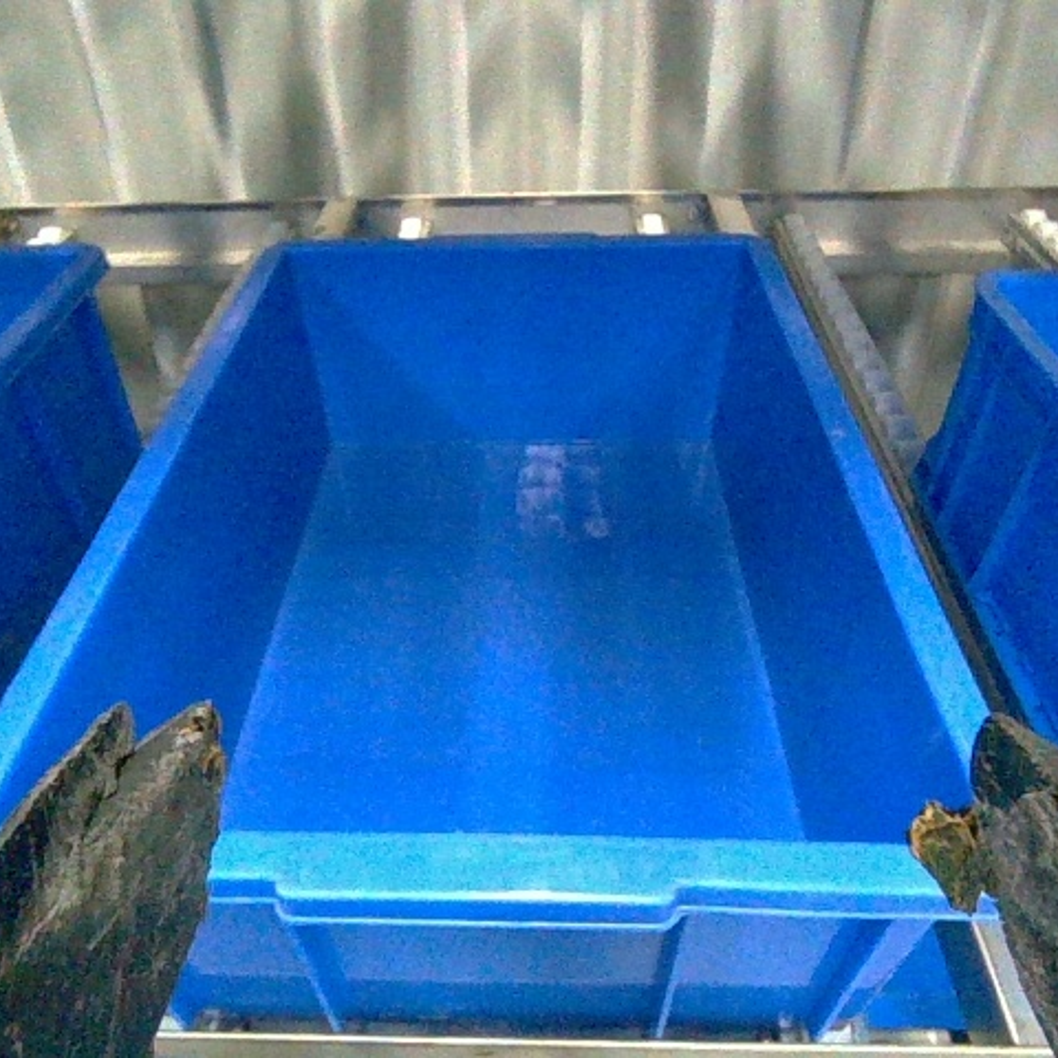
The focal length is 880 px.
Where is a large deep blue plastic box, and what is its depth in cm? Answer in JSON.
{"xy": [514, 538], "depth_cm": 65.4}
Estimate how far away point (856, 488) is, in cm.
43.1
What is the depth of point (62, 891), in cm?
7.4
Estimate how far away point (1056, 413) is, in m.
0.474
